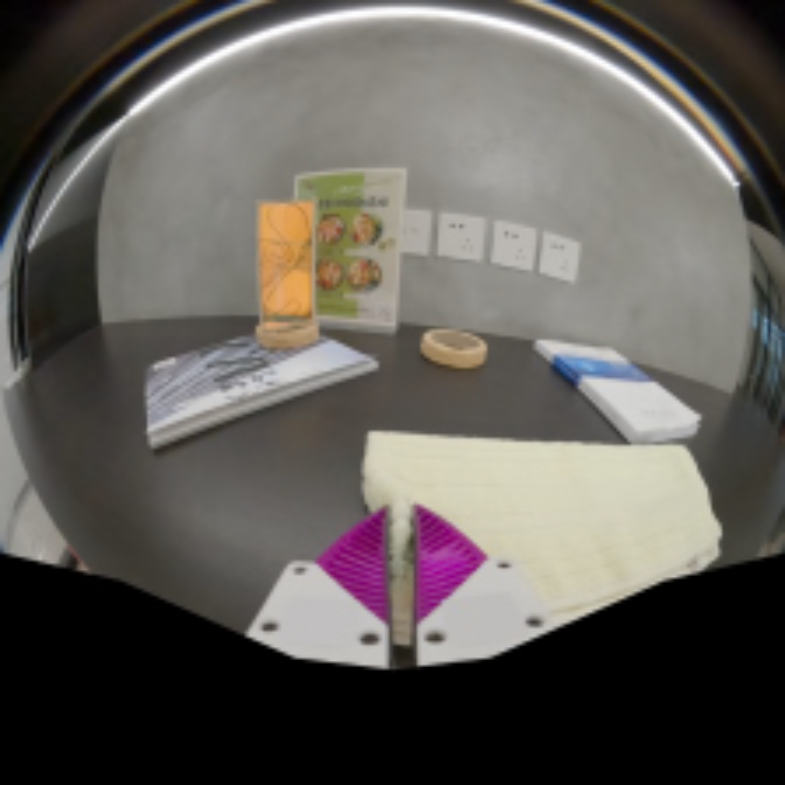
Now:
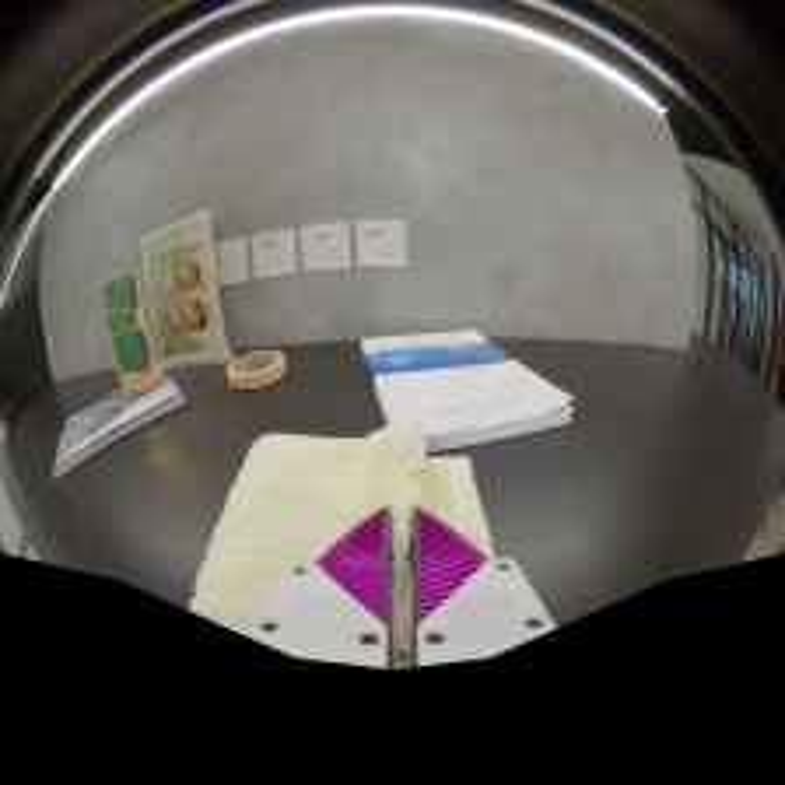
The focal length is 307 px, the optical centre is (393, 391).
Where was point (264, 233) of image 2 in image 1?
[453, 212]
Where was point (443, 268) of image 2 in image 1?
[599, 291]
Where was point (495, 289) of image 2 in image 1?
[629, 318]
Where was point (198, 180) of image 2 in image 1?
[375, 133]
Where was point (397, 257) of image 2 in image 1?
[570, 273]
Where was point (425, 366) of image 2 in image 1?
[607, 375]
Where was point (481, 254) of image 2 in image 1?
[625, 287]
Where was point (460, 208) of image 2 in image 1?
[617, 245]
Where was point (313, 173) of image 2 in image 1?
[509, 172]
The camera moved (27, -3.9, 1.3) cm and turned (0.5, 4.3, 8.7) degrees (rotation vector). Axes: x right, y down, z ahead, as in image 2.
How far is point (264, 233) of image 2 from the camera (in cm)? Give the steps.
Match in image 1: (453, 212)
Lens distortion: too large to triangulate
Depth ~ 49.2 cm
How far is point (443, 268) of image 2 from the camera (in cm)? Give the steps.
Match in image 1: (599, 291)
Lens distortion: too large to triangulate
Depth ~ 53.8 cm
